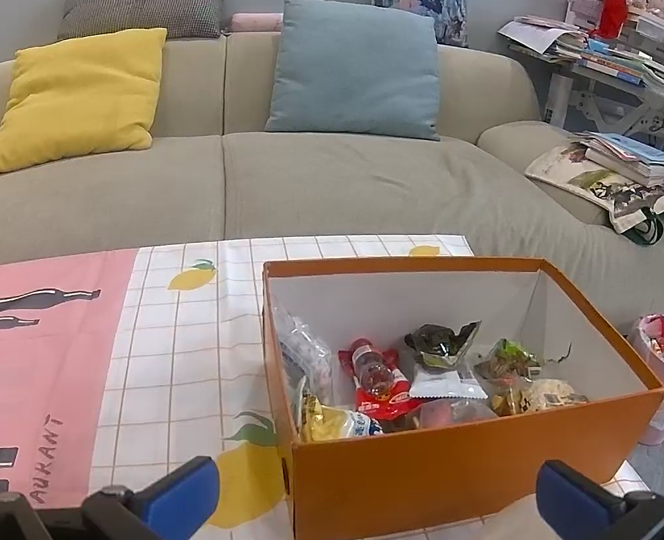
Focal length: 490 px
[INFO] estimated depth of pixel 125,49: 1.135 m.
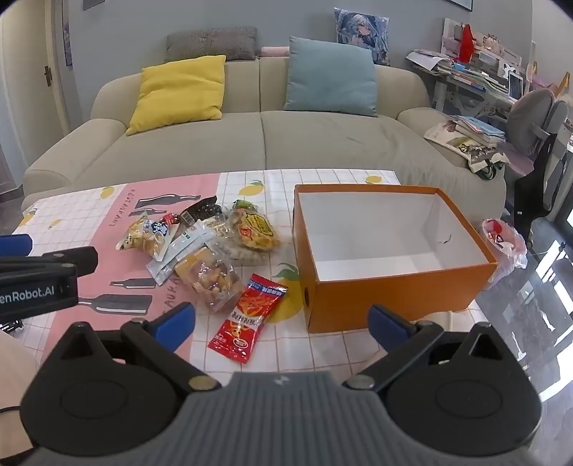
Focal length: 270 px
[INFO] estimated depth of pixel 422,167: 0.834 m.
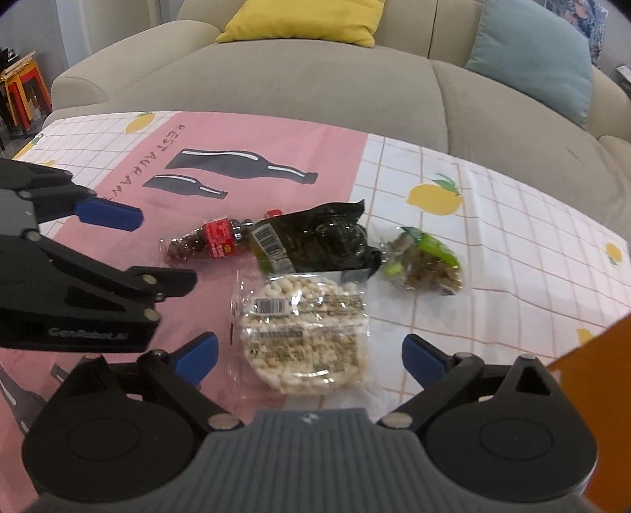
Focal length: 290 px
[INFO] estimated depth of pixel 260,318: 0.172 m.
